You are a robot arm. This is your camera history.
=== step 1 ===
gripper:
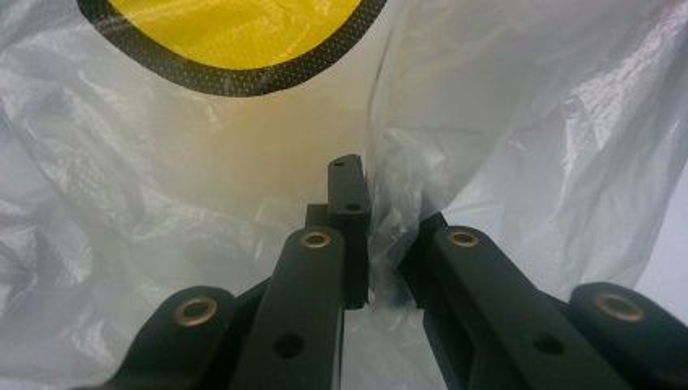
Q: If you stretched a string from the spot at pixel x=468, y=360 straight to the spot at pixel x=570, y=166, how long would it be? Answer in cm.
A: 12.9 cm.
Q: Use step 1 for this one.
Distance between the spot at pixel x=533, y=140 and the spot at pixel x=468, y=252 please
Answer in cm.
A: 10.8 cm.
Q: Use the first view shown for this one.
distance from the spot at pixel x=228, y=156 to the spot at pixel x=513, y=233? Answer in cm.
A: 12.8 cm.
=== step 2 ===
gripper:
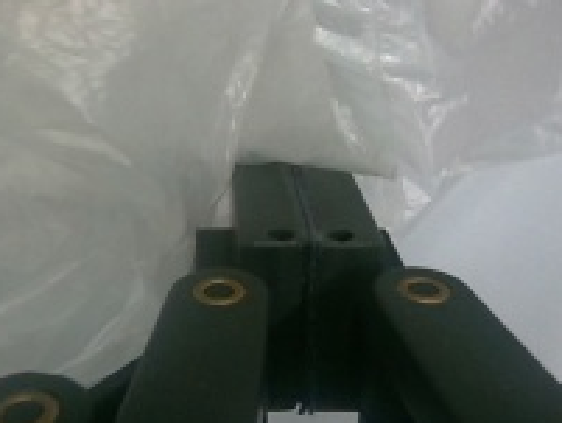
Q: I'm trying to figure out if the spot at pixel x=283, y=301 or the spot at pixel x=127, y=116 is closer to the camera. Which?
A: The spot at pixel x=283, y=301.
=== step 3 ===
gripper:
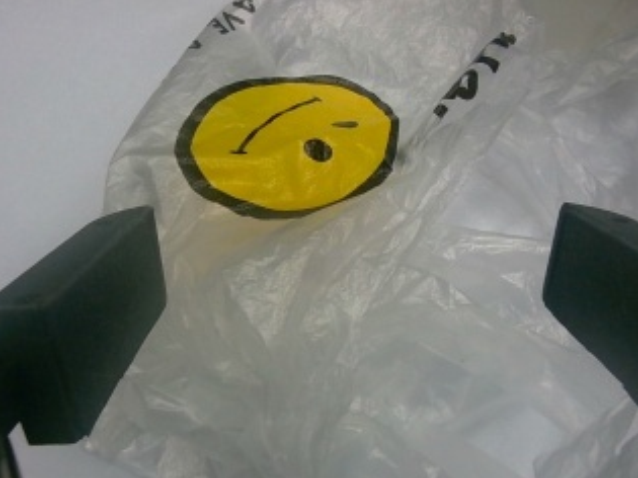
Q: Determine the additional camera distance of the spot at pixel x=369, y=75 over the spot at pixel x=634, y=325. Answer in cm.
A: 16.1 cm.
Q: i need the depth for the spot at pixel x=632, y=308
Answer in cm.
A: 7.4 cm.
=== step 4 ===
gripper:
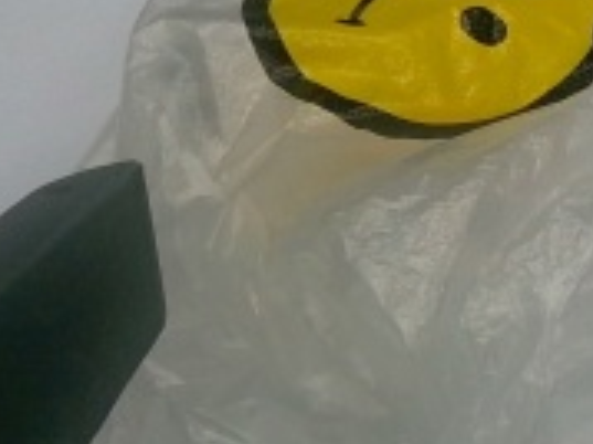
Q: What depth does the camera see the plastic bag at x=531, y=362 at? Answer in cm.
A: 12.4 cm.
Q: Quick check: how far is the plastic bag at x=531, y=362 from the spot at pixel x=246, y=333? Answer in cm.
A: 5.4 cm.
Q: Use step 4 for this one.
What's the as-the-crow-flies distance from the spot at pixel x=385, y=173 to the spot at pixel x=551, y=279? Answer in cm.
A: 3.8 cm.
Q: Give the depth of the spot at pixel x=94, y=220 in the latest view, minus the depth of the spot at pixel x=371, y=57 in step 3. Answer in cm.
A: -15.3 cm.
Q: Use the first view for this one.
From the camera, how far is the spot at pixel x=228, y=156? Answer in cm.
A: 15.1 cm.
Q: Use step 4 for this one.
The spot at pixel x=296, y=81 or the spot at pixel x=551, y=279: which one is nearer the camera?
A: The spot at pixel x=551, y=279.
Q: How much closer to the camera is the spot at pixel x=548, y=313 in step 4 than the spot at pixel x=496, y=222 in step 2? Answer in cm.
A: 2.2 cm.
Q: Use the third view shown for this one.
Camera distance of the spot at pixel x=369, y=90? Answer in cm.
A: 23.2 cm.
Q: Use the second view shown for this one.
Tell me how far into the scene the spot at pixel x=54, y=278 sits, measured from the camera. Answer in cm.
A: 10.8 cm.
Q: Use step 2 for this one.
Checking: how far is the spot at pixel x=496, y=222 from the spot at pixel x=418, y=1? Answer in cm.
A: 5.5 cm.
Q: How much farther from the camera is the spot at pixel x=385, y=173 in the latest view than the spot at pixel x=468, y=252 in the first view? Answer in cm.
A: 6.9 cm.
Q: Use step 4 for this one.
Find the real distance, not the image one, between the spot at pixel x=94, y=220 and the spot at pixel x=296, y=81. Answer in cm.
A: 8.2 cm.
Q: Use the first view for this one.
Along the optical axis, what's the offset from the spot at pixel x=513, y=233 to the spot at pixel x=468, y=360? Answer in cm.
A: -9.2 cm.
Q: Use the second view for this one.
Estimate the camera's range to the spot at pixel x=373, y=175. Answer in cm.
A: 12.3 cm.
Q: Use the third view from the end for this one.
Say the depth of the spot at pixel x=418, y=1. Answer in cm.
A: 13.8 cm.
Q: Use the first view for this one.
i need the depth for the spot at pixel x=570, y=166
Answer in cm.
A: 15.4 cm.
